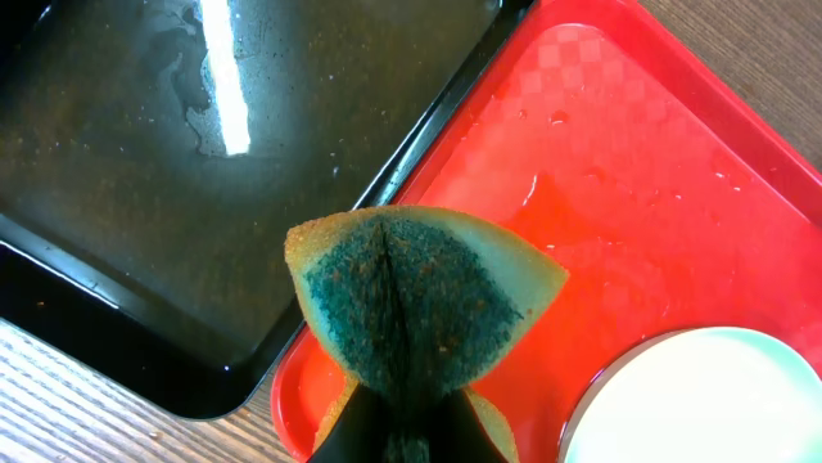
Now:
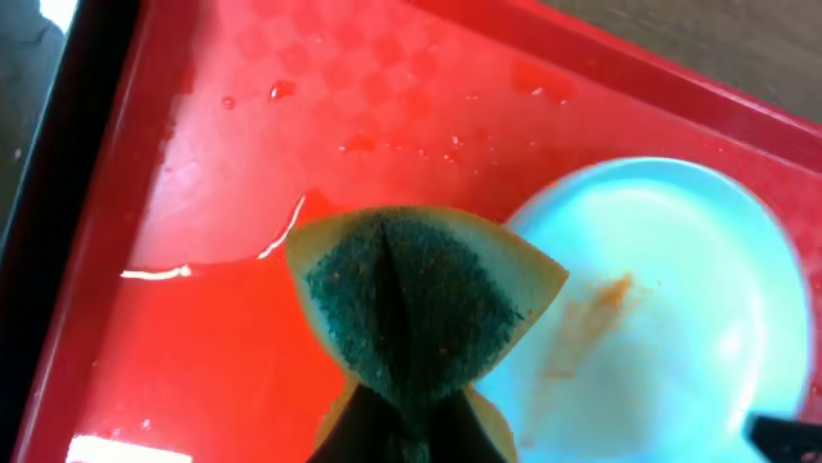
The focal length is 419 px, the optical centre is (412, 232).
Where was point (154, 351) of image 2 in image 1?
hidden
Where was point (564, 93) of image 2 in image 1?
[740, 182]
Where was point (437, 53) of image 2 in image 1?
[667, 126]
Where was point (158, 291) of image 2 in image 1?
hidden
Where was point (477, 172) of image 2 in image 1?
[663, 219]
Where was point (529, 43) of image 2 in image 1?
[732, 139]
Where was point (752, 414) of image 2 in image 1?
out of view
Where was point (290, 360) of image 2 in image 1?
hidden
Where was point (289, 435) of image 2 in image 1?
hidden
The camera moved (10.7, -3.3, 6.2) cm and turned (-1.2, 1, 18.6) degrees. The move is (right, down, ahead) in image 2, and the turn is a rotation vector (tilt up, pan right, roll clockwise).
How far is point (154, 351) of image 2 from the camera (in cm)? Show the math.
Same point in image 1: hidden, so can't triangulate
Estimated depth ≈ 16.9 cm
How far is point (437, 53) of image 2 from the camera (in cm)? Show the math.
Same point in image 1: (667, 126)
Lens distortion: small
Without the rotation = (667, 126) rotated by (1.2, -1, -18.6) degrees = (611, 43)
Shift in x = 611 - 437 = 174 px
Pixels from centre = 611 - 412 = 199 px
Depth = (focal length * move right - pixels from centre * move ahead) / shift = (419 * 10.7 - 199 * 6.2) / 174 = (4483.3 - 1233.8) / 174 = 3249.5 / 174 = 18.7 cm
